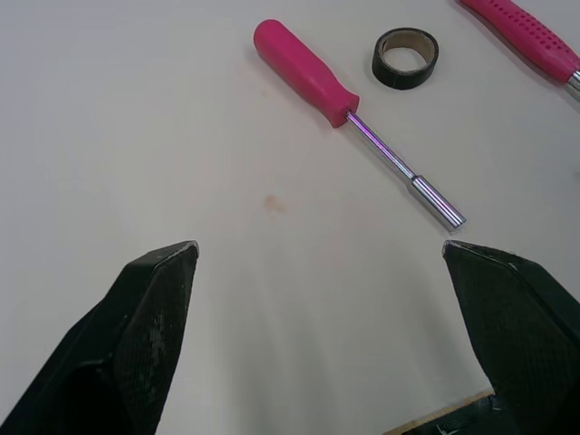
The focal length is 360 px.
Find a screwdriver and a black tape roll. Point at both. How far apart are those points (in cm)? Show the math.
Screwdriver: at (278, 47), depth ~ 21.7 cm
Black tape roll: at (411, 38), depth ~ 23.1 cm
Offset across the image ~ 8.7 cm
Depth offset = 23.1 - 21.7 = 1.4 cm
Total distance = sqrt(offset across the image**2 + depth offset**2) = sqrt(8.7**2 + 1.4**2) = 8.8 cm
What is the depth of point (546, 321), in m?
0.062
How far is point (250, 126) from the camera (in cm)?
21.7
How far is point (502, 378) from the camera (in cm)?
7.5
